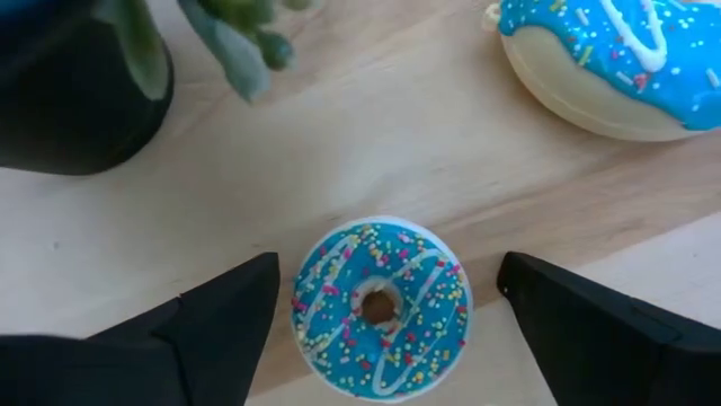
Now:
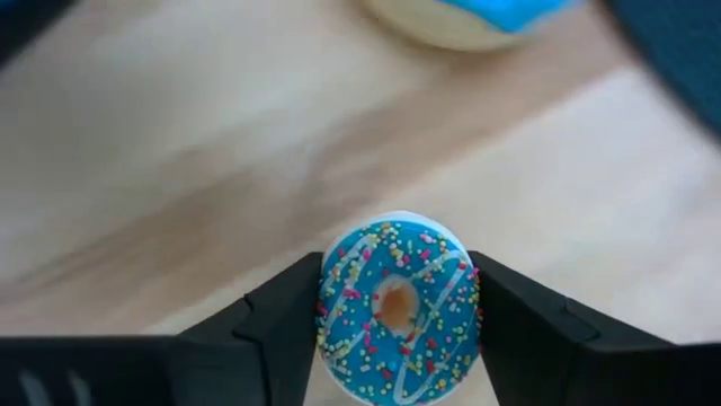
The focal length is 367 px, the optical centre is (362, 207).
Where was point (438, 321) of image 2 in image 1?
moved
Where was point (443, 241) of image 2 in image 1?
moved
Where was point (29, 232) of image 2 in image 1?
[176, 279]
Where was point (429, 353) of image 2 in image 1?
moved
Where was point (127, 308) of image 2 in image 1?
hidden
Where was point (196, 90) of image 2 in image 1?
[336, 156]
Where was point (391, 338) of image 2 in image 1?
moved
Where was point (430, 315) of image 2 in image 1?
moved
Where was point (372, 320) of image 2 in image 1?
moved
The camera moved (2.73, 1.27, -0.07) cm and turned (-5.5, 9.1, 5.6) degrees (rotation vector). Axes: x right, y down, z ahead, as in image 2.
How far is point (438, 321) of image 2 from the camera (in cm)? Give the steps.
In image 1: it moved, so can't triangulate
Estimated depth ~ 8.8 cm
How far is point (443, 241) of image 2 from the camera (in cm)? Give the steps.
In image 1: it moved, so can't triangulate
Estimated depth ~ 9.2 cm
